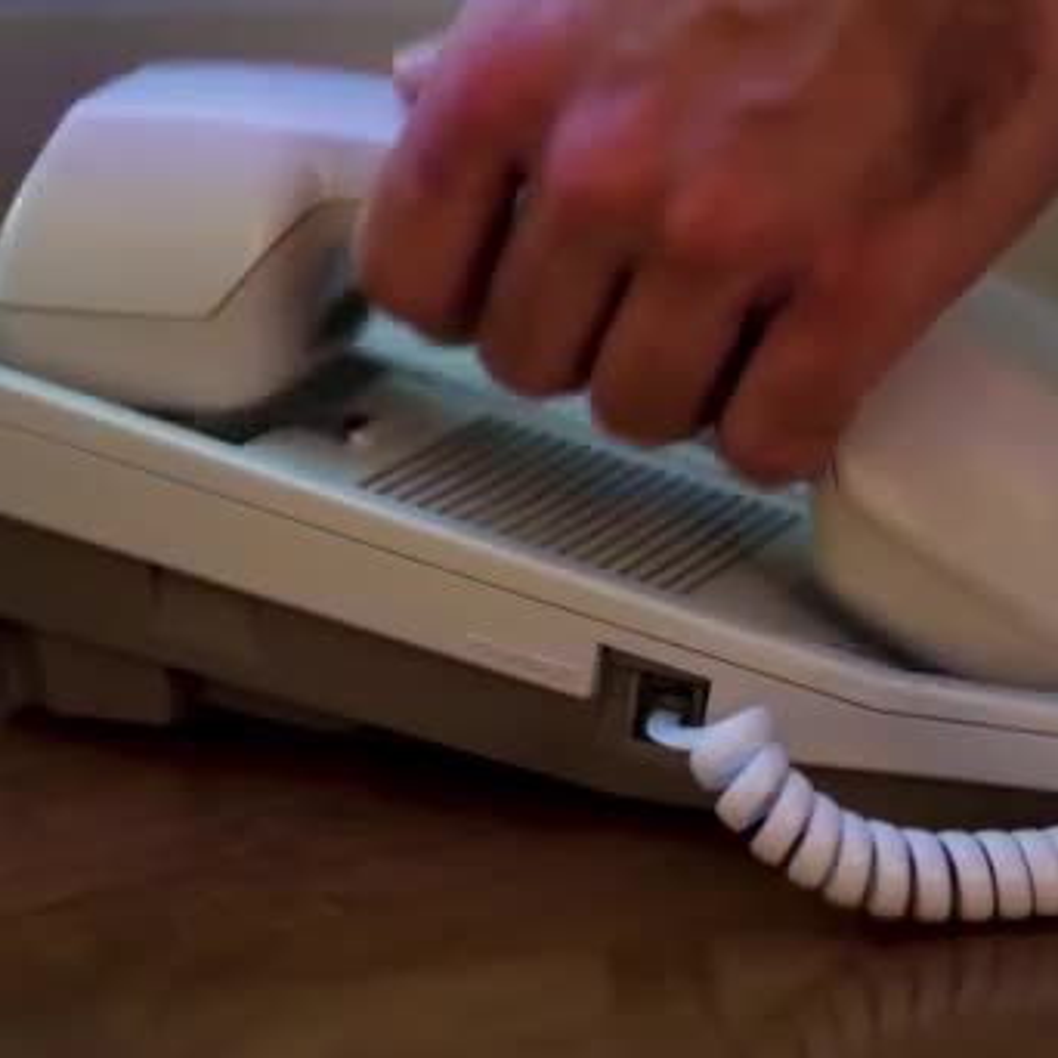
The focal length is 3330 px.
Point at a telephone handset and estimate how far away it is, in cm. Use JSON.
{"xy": [261, 267], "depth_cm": 52.4}
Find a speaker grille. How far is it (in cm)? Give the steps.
Pixel: (583, 502)
Edges: (369, 477), (790, 527)
Apparent span = √((790 - 369)² + (527 - 477)²) = 424 px
Real span ≈ 6.8 cm
Distance = focal length · real span / apparent span = 3330 · 6.8 / 424 = 53.4 cm
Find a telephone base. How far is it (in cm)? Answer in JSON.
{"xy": [515, 604], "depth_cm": 51.1}
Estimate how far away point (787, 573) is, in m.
0.534
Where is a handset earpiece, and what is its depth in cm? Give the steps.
Pixel: (190, 233)
Edges: (7, 363), (391, 85)
Apparent span = √((391 - 7)² + (363 - 85)²) = 474 px
Real span ≈ 7.5 cm
Distance = focal length · real span / apparent span = 3330 · 7.5 / 474 = 52.7 cm
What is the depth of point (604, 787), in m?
0.527
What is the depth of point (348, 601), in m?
0.519
